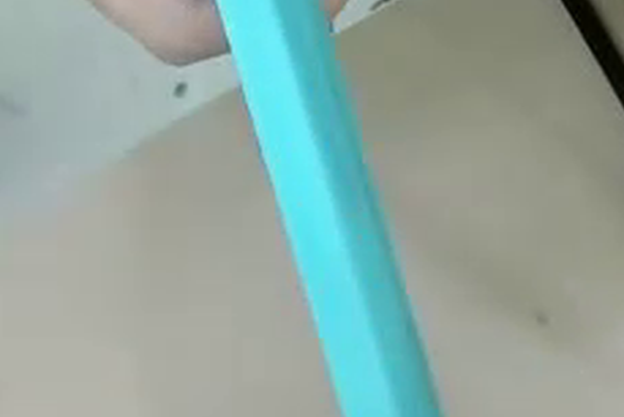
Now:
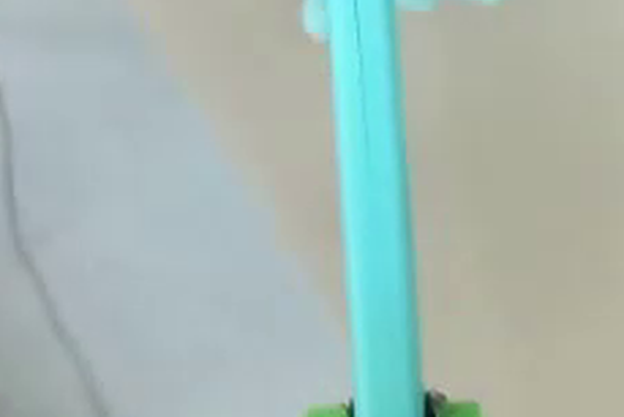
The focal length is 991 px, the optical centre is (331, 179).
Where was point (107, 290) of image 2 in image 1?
out of view
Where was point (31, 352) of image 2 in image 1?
out of view
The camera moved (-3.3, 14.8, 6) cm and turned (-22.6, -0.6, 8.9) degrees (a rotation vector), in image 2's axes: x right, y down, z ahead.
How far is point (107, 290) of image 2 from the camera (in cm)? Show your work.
In image 1: out of view, so can't triangulate
Depth by eye ≈ 158.3 cm
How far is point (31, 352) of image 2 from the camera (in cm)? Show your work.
In image 1: out of view, so can't triangulate
Depth by eye ≈ 166.8 cm
